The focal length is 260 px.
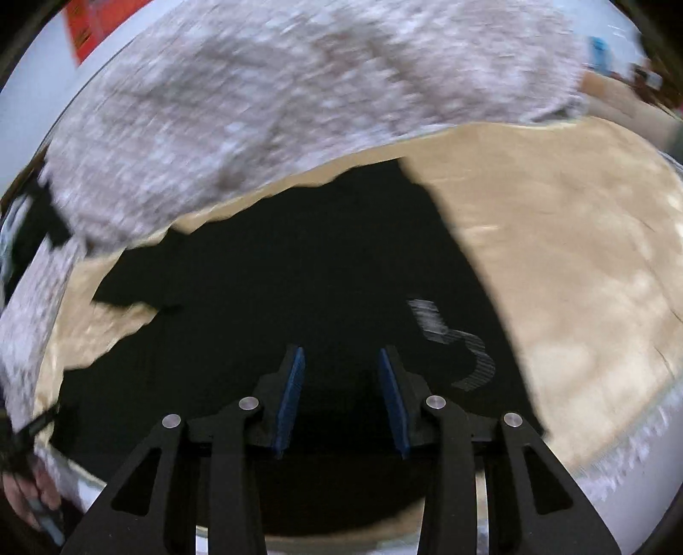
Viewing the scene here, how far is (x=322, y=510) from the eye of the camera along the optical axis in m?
0.107

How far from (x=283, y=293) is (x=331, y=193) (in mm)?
146

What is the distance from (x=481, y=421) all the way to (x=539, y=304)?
0.122 m

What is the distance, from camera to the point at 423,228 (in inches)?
8.76

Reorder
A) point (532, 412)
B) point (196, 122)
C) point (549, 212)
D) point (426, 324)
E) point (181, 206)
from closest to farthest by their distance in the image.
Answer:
1. point (532, 412)
2. point (426, 324)
3. point (549, 212)
4. point (196, 122)
5. point (181, 206)

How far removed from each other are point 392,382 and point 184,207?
52.5cm

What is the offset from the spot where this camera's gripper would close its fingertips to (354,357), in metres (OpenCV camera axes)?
(0.008, 0.007, 0.028)

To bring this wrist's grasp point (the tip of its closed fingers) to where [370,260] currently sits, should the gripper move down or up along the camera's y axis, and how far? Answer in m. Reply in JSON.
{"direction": "up", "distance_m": 0.058}

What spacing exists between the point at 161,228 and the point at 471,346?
55.3 cm

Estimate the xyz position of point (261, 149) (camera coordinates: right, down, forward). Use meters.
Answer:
(-0.140, -0.245, 0.409)

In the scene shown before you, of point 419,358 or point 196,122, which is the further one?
point 196,122

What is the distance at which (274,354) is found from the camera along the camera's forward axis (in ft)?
0.580

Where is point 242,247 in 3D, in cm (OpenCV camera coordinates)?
(-11.1, -4.5, 28.5)

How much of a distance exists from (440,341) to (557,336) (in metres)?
0.084

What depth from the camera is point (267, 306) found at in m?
0.211

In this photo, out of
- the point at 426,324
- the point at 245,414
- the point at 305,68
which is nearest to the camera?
the point at 245,414

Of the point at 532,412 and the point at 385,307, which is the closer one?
the point at 532,412

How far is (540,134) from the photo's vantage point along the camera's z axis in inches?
11.25

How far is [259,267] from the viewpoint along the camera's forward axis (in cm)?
25.0

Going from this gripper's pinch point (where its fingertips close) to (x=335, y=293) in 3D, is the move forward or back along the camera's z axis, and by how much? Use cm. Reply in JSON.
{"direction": "forward", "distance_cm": 6.9}

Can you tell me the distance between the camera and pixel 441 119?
40.9 centimetres

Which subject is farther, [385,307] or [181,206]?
[181,206]

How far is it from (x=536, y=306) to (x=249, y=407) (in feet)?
0.591

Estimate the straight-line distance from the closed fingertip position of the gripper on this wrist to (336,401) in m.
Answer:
0.034

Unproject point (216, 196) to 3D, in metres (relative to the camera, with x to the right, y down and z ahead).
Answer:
(-0.239, -0.175, 0.448)

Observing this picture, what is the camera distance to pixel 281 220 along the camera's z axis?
11.51 inches

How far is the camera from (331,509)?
0.106 meters
